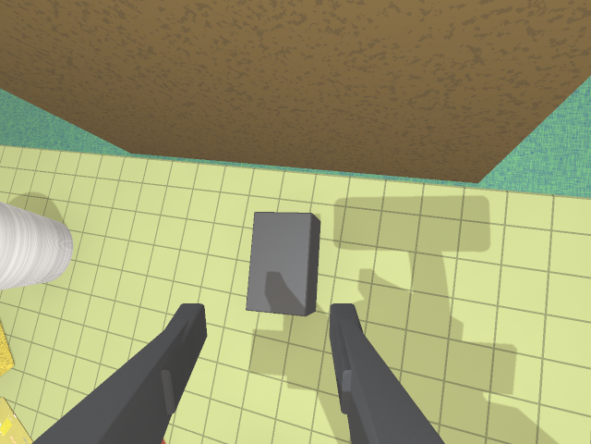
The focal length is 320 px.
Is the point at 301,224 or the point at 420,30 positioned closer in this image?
the point at 301,224

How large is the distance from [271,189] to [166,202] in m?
0.10

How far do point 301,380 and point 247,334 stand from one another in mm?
52

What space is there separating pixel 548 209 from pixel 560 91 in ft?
1.23

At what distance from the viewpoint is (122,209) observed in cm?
29.5

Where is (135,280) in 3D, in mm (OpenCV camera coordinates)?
(-139, 51, 279)

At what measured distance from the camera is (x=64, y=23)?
500 mm

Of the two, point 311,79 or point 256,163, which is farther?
point 256,163

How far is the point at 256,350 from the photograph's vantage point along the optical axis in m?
0.24

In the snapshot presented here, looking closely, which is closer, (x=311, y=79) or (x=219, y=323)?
(x=219, y=323)

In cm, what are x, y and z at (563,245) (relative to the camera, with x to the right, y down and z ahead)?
(17.0, 1.5, 20.4)

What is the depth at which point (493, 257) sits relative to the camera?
213 mm

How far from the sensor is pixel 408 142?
2.353 ft

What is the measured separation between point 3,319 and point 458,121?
0.70 m

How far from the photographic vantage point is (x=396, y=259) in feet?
0.75

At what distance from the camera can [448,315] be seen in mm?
214

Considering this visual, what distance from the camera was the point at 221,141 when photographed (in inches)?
36.03

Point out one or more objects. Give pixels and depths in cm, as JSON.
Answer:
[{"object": "box", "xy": [283, 264], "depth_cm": 21.2}]
